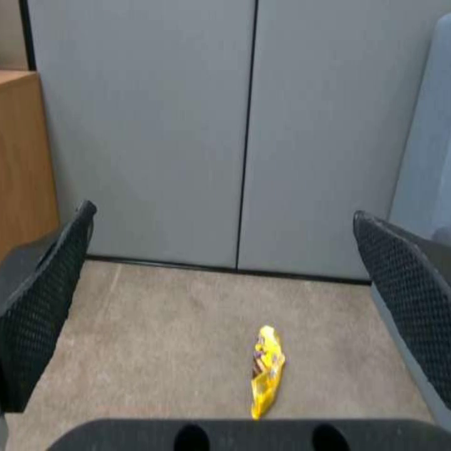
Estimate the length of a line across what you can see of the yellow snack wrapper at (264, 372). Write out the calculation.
True span ~ 6.1 cm
Edges: (252, 371), (281, 374)
Span in the image = sqrt((281 - 252)**2 + (374 - 371)**2) = 29 px
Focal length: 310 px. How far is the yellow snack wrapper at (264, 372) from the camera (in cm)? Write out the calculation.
Depth = focal length * true span / span in the image = 310 * 6.1 / 29 = 65.2 cm
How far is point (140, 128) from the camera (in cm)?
83.4
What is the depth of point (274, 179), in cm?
85.4
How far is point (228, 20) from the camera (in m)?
0.731
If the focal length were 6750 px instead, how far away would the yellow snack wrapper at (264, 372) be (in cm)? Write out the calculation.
Depth = focal length * true span / span in the image = 6750 * 6.1 / 29 = 1419.8 cm
